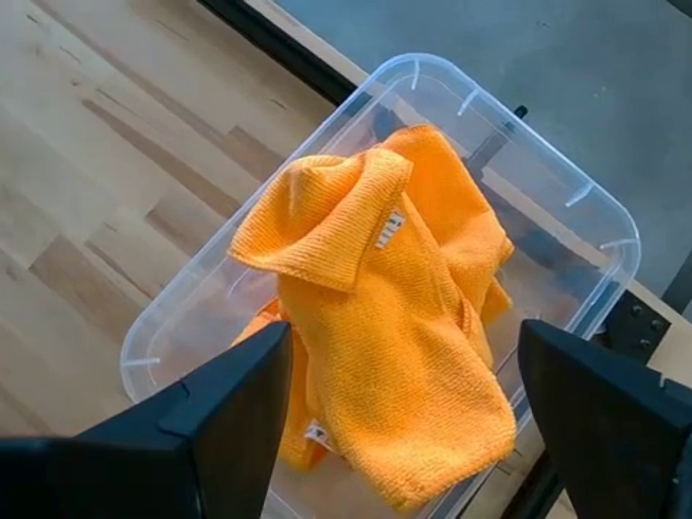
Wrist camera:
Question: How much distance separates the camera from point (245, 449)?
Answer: Roughly 3.0 inches.

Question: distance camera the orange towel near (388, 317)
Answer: Roughly 10.1 inches.

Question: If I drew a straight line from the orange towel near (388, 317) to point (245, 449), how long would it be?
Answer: Roughly 7.3 inches.

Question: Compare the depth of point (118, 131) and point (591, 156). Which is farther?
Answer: Point (591, 156).

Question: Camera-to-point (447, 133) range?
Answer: Roughly 13.6 inches.

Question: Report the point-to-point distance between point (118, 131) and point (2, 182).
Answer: Roughly 4.1 inches.

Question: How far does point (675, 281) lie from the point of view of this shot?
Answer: Roughly 50.6 inches.

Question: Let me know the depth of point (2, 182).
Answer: Roughly 16.1 inches.

